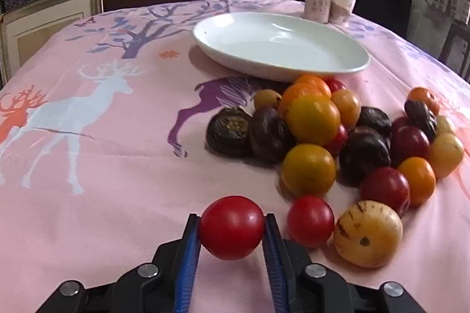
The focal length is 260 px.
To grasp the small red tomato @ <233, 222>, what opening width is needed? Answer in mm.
28mm, roughly.
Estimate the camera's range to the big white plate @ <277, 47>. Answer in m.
0.376m from the camera.
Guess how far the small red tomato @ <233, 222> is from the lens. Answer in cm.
I'd estimate 10.5cm.
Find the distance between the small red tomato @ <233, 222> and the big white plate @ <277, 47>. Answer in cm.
roughly 34.6cm
